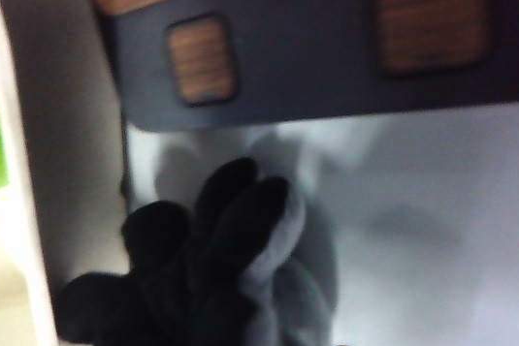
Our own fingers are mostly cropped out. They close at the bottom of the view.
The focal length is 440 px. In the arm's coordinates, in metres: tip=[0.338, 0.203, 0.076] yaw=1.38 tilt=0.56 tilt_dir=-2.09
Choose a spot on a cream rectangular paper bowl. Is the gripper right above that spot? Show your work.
Cream rectangular paper bowl: at (57, 212)
Spot straight below the gripper: (217, 339)
Offset right in the image ≈ -0.043 m
Offset up in the image ≈ 0.021 m
Image right, in the arm's axes = (cos(yaw), sin(yaw)) = (cos(1.38), sin(1.38)) = (0.190, 0.982)
Image up, in the arm's axes = (-sin(yaw), cos(yaw)) = (-0.982, 0.190)
Move = offset right * image right + offset up * image up = -0.043 * (0.190, 0.982) + 0.021 * (-0.982, 0.190) = (-0.029, -0.038) m
New position = tip + move = (0.338, 0.203) + (-0.029, -0.038) = (0.309, 0.165) m
Distance to move = sqrt((-0.029)^2 + (-0.038)^2) = 0.048 m
Lined up (within 0.02 m)? 0.048 >= 0.02, so no
